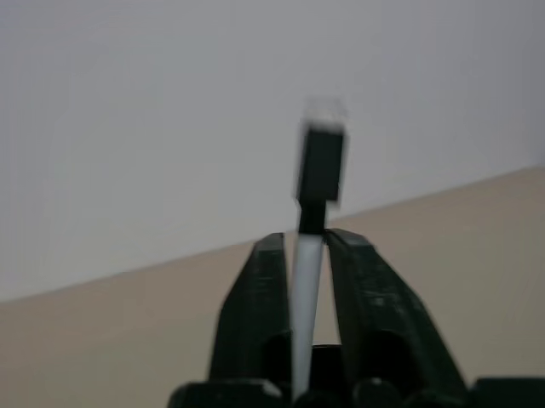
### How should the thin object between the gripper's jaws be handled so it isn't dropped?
Keep a steady, firm grip on it and move it slowly without squeezing too hard.

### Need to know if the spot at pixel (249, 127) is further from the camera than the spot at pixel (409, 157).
no

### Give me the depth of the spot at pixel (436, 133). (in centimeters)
approx. 65.3 cm

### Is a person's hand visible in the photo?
No, there isn't one.

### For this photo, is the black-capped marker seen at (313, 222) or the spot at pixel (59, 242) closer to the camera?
the black-capped marker seen at (313, 222)

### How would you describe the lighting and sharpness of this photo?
The photo is dimly lit and rather soft and blurry.

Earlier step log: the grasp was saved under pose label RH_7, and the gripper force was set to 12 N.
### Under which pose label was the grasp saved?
RH_7

